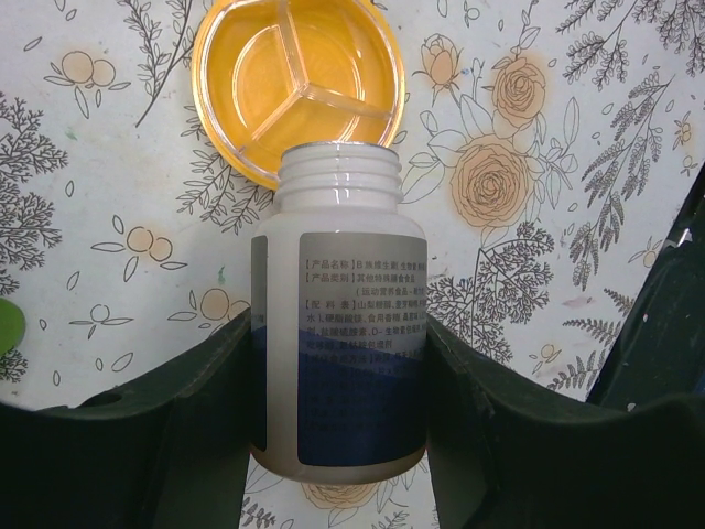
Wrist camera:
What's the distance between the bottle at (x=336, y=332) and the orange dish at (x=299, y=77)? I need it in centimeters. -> 10.2 centimetres
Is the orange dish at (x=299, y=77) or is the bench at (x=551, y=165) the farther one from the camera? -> the bench
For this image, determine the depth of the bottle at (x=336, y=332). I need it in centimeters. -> 10.2 centimetres
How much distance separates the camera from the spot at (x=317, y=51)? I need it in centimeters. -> 15.9 centimetres
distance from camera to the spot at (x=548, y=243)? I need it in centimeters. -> 20.4 centimetres
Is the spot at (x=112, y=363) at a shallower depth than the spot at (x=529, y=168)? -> yes
